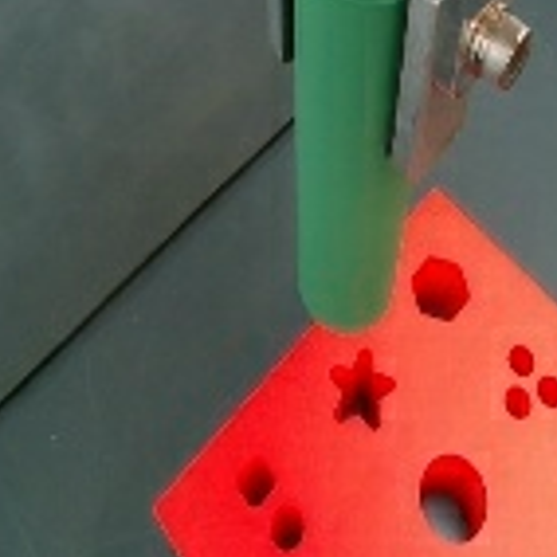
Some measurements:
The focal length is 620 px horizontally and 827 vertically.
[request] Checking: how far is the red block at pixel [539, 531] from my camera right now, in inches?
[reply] 12.3 in
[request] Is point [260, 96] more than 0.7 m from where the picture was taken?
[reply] no
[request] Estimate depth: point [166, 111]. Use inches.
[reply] 17.6 in
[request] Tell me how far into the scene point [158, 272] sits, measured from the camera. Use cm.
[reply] 45.3 cm
